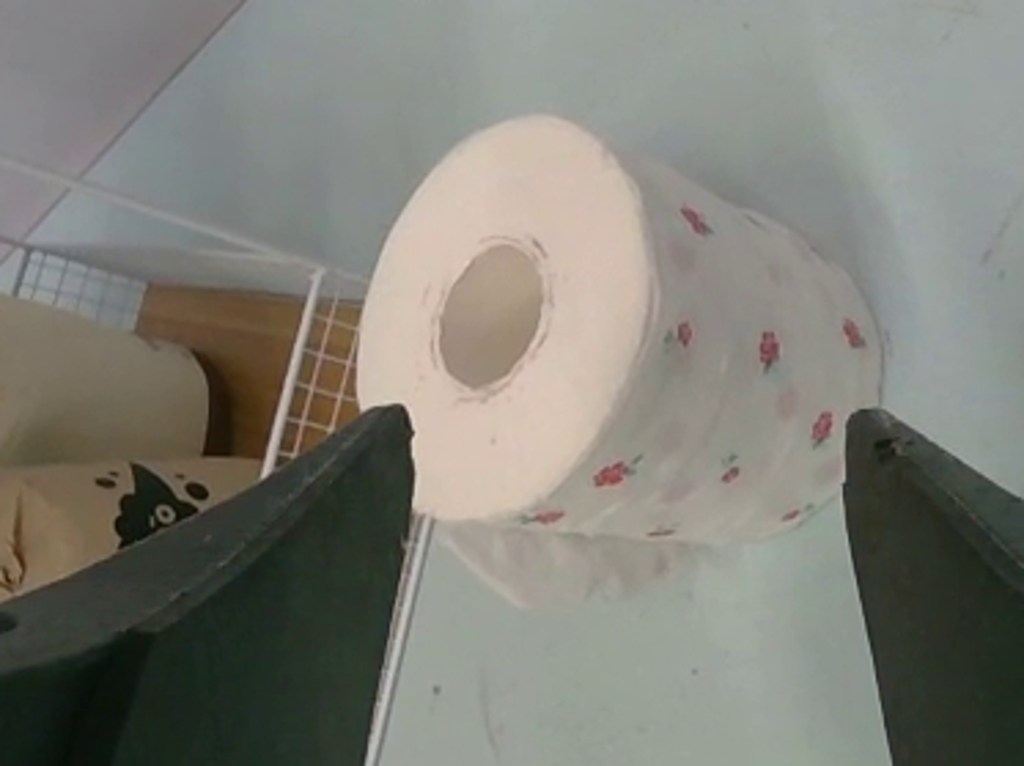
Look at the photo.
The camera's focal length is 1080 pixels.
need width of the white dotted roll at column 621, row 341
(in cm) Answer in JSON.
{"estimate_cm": 14.6}
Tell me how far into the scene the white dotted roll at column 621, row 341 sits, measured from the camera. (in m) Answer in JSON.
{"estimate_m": 0.240}
